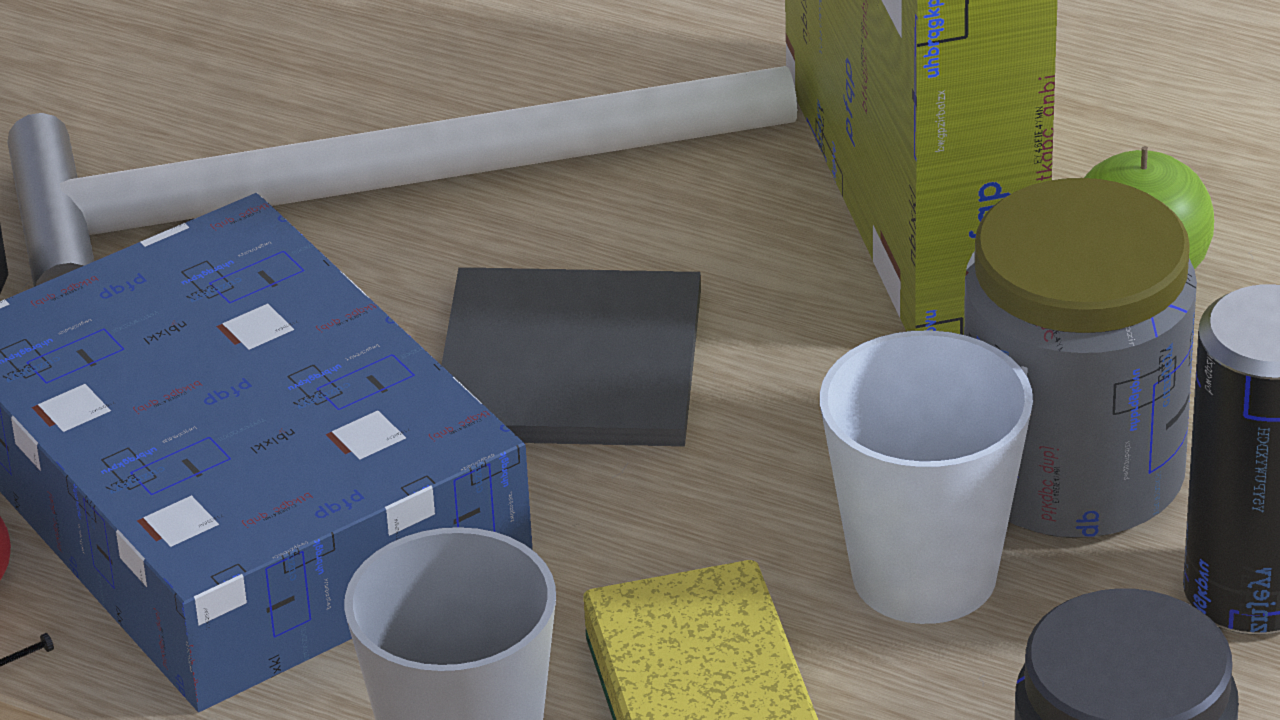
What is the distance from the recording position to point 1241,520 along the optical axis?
159.0cm

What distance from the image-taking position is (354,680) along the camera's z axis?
5.340 ft

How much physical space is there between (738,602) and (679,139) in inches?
12.73

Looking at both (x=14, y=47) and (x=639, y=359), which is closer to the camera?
(x=639, y=359)

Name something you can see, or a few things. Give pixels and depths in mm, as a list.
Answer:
- box (235, 443): 1650 mm
- cup (925, 509): 1592 mm

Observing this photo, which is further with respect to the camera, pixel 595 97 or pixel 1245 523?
pixel 595 97

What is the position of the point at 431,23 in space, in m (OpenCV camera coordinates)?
(-0.095, -0.154, 1.964)

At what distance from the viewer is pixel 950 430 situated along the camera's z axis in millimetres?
1654

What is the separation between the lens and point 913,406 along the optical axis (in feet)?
5.415

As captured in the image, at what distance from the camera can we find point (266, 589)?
1602mm

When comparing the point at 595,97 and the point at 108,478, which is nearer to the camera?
the point at 108,478

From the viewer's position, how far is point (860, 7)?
175.3 centimetres

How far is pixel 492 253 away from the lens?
1829 mm

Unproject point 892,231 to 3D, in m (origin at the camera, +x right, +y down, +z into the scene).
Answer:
(0.104, -0.053, 1.769)

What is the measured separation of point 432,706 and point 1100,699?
0.235m

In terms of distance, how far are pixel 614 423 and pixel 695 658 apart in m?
0.159

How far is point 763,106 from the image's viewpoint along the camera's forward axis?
1.875m

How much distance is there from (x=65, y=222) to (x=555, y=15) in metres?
0.273
